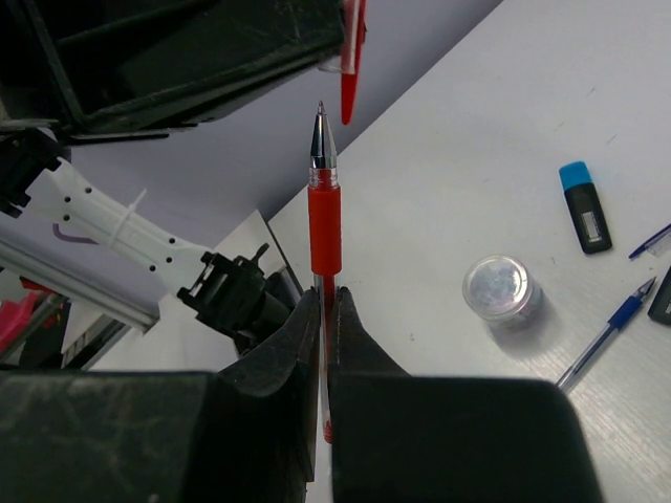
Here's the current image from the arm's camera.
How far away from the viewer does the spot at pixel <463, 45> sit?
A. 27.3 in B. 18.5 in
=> A.
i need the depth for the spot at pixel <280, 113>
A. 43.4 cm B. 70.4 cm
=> B.
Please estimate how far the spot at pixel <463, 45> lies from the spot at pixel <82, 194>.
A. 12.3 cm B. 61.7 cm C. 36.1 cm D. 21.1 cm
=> B.
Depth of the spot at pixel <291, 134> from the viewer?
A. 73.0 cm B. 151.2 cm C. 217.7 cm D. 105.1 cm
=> A.
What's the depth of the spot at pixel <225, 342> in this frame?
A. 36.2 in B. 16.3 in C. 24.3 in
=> C.
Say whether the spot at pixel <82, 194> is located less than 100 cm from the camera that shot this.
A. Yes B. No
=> A.
